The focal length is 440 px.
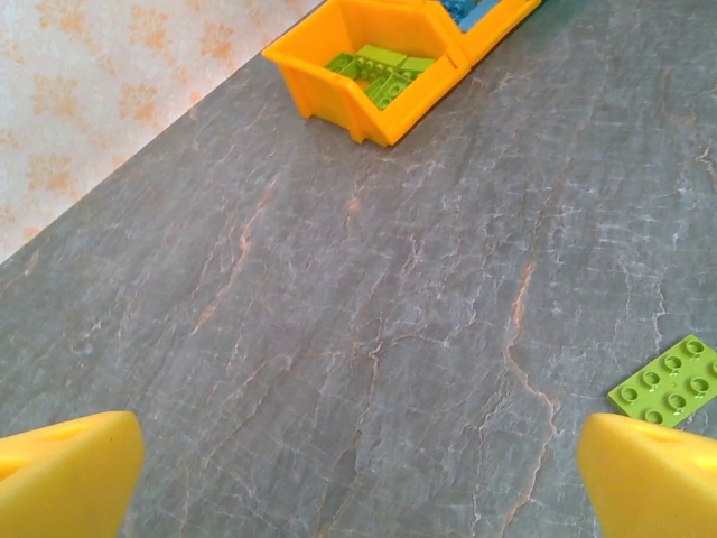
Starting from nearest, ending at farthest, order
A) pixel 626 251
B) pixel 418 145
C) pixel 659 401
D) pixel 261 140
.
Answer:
pixel 659 401
pixel 626 251
pixel 418 145
pixel 261 140

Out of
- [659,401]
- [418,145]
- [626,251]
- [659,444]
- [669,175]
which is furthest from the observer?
[418,145]

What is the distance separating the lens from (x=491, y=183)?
0.380 meters

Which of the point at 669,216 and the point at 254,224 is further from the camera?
the point at 254,224

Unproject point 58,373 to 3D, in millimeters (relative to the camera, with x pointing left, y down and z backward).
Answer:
(276, 97, -409)

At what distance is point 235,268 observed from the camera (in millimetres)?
415

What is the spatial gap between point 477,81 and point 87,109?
1.554 ft

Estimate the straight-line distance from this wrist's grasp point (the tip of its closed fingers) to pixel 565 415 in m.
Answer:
0.220

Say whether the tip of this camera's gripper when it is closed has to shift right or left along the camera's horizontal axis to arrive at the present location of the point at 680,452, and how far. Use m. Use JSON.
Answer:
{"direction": "right", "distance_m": 0.053}

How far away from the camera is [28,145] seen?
525 millimetres

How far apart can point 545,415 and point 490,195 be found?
184mm

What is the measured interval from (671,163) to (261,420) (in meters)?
0.369

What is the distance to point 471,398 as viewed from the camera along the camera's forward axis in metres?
0.287

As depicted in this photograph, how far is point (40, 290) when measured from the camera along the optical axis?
0.487 meters

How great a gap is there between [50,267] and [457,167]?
18.34 inches

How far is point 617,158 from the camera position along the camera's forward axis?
355 millimetres

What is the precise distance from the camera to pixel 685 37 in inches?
15.99

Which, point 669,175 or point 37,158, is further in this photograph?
point 37,158

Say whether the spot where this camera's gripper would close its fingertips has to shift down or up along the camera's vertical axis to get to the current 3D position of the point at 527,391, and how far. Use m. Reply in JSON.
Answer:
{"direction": "down", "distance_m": 0.043}

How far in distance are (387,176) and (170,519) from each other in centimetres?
32.9

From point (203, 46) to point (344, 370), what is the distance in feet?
1.714

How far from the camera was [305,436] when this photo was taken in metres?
0.306

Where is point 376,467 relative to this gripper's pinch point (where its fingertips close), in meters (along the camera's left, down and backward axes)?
(-0.014, 0.092, -0.187)

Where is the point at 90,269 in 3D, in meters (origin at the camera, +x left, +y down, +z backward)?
(0.288, -0.001, -0.480)

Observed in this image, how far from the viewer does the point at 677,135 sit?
350mm

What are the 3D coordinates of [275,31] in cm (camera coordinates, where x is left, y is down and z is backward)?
(12.0, -36.7, -67.4)

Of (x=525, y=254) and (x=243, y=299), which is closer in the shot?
(x=525, y=254)
